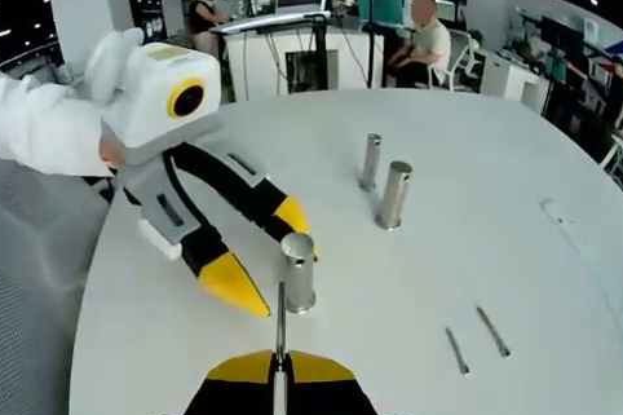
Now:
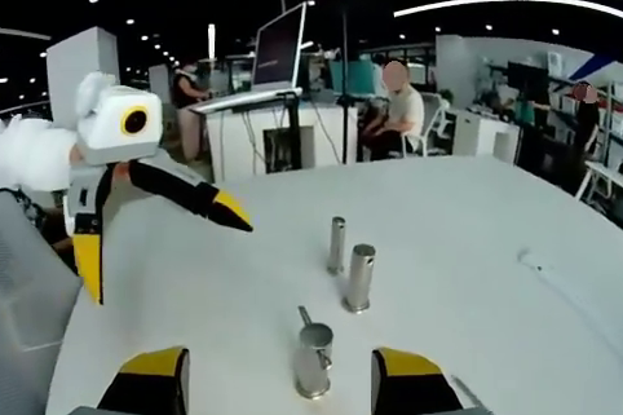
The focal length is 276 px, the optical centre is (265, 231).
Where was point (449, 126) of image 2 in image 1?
[477, 66]
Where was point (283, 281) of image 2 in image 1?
[316, 194]
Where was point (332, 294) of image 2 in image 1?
[364, 209]
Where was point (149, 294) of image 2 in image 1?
hidden
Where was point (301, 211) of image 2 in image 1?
[331, 129]
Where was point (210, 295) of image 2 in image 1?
hidden
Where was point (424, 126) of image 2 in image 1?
[451, 60]
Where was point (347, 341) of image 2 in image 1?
[374, 257]
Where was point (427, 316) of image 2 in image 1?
[454, 241]
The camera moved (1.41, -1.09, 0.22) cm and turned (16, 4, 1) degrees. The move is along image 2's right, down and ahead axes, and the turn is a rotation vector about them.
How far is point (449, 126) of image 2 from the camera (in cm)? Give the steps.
In image 1: (477, 66)
Lens distortion: too large to triangulate
Depth by eye ≈ 277.9 cm
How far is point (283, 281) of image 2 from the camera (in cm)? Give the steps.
In image 1: (316, 194)
Lens distortion: small
With the camera's turn undone = (316, 194) rotated by (-16, -4, -1) degrees = (296, 271)
Disparity in x = 296 - 283 = 13 px
Pixels from centre = 296 - 265 = 31 px
Depth = (focal length * move right - pixels from centre * move ahead) / disparity = (276 * 1.41 - 31 * 0.22) / 13 = (389.16 - 6.82) / 13 = 382.34 / 13 = 29.4 cm
